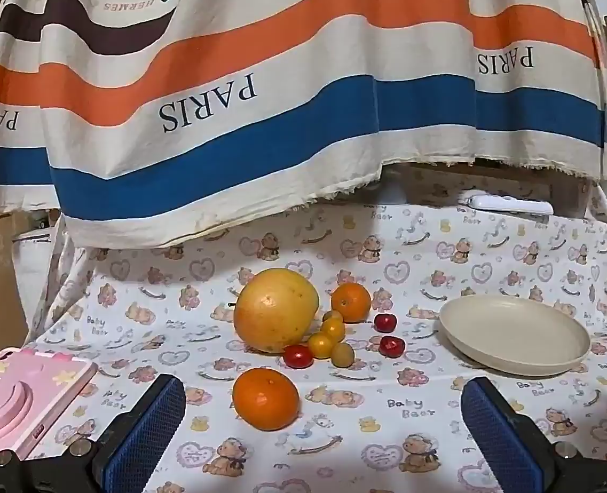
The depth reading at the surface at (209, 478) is 165 mm.
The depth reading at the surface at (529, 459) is 50 mm.
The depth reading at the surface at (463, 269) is 427 mm.
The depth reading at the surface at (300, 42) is 326 mm.
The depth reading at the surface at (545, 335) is 315 mm.
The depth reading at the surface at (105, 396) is 245 mm.
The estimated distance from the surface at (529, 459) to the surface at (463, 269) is 416 mm.
